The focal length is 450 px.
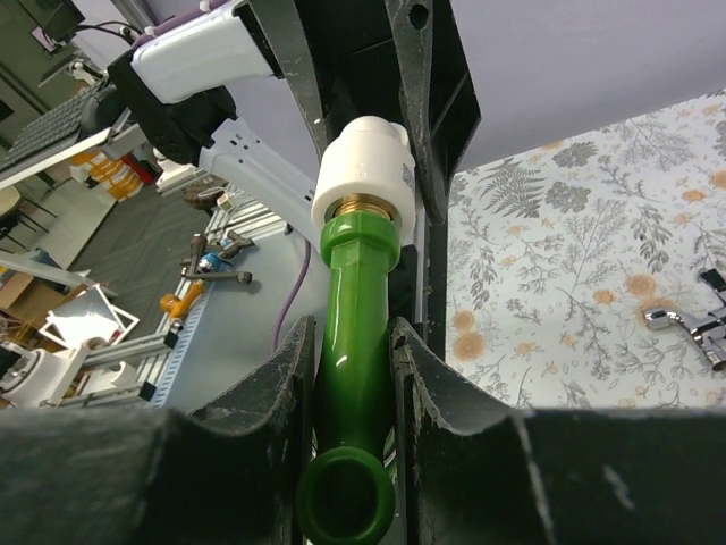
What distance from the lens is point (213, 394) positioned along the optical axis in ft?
2.316

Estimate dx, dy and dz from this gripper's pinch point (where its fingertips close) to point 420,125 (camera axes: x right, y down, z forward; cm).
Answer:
(2.6, -7.7, 2.9)

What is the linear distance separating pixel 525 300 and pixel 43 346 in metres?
3.068

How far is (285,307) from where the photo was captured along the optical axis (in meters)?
0.739

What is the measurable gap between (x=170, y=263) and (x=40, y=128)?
246.1 centimetres

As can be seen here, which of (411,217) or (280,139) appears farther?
(280,139)

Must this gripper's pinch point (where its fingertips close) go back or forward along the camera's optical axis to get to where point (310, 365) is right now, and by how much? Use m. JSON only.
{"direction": "back", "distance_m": 0.041}

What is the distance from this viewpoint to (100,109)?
60.1cm

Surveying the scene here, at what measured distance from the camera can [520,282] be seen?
0.566 metres

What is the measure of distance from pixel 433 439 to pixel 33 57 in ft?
16.914

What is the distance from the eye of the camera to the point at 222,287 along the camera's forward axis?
89.8cm

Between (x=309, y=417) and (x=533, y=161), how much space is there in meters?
0.692

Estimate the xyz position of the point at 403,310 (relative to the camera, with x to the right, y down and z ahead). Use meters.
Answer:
(0.058, 0.050, 0.614)

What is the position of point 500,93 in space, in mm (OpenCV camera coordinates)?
(228, -294, 720)

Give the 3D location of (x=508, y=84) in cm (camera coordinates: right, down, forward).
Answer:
(23.7, -30.3, 70.7)

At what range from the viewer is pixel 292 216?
0.537 metres

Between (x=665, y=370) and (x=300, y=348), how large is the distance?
1.449 feet

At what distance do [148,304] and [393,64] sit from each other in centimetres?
299.7

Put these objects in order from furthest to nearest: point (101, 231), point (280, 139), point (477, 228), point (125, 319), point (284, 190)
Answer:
point (101, 231) > point (125, 319) > point (280, 139) > point (477, 228) > point (284, 190)

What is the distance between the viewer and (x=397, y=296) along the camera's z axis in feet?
2.056

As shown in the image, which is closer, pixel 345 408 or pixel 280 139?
pixel 345 408

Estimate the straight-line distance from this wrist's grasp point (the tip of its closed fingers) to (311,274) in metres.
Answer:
0.641

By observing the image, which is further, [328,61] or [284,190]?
[284,190]

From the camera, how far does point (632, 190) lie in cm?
57.3

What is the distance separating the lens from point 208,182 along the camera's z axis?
4.593ft

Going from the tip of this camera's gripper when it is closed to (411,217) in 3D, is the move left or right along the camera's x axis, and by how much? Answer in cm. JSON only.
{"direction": "right", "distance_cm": 2.0}

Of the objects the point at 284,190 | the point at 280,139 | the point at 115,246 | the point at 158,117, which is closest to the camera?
the point at 158,117
